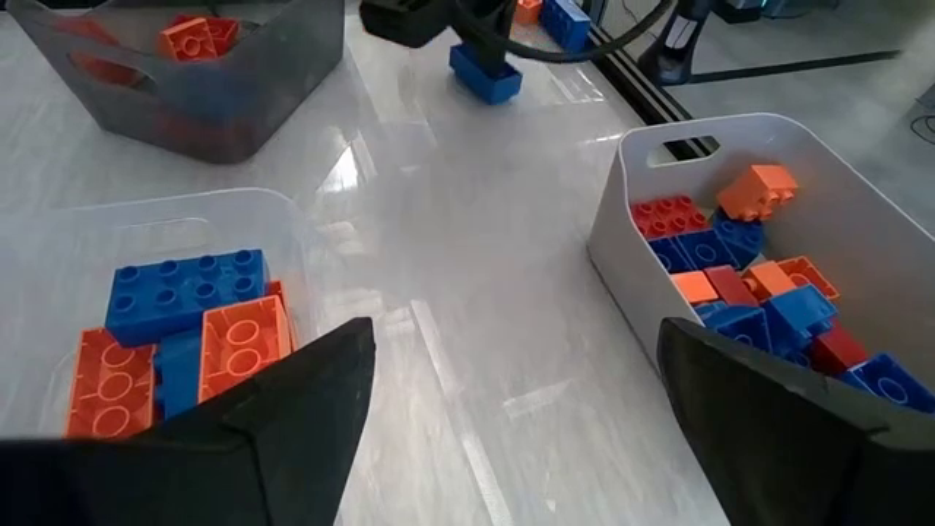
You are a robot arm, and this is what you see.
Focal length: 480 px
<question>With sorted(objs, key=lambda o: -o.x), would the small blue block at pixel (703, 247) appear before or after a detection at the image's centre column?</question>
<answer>Before.</answer>
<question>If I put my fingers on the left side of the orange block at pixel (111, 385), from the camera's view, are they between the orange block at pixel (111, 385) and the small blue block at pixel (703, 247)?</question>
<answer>No.</answer>
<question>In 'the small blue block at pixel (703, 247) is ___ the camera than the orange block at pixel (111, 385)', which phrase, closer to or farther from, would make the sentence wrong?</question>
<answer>Closer to.</answer>
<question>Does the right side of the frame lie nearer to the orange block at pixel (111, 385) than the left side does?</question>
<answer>No.</answer>
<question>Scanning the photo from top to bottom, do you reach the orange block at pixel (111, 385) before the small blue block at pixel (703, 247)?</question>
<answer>No.</answer>
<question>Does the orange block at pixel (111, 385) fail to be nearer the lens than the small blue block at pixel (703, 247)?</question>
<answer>No.</answer>
